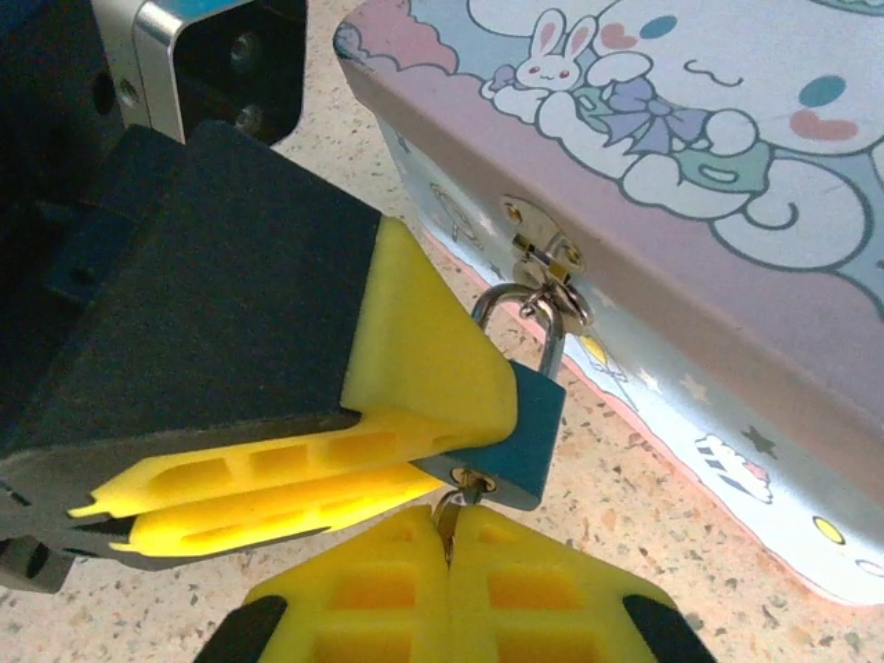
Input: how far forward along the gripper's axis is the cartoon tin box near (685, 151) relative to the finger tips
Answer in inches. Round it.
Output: 1 in.
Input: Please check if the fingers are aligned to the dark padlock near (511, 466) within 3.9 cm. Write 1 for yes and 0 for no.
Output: 1
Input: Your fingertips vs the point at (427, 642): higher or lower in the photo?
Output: Higher.
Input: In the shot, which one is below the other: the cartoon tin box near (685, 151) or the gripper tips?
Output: The gripper tips.
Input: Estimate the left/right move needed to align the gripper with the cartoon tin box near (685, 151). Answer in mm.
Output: Right 39 mm.
